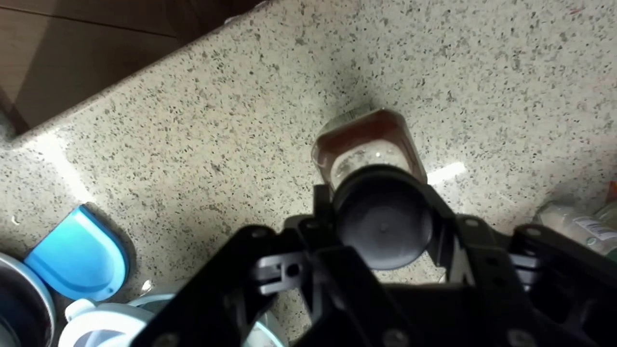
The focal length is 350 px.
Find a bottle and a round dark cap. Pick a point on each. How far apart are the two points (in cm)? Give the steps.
Bottle: pixel (363, 139), depth ≈ 19.5 cm
Round dark cap: pixel (382, 211), depth ≈ 13.7 cm
Difference across the image ≈ 3.4 cm
Depth difference = 19.5 - 13.7 = 5.8 cm
Distance = √(difference across the image² + depth difference²) = √(3.4² + 5.8²) = 6.7 cm
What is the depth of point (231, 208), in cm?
39.5
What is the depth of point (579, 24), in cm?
32.3
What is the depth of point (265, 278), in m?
0.115
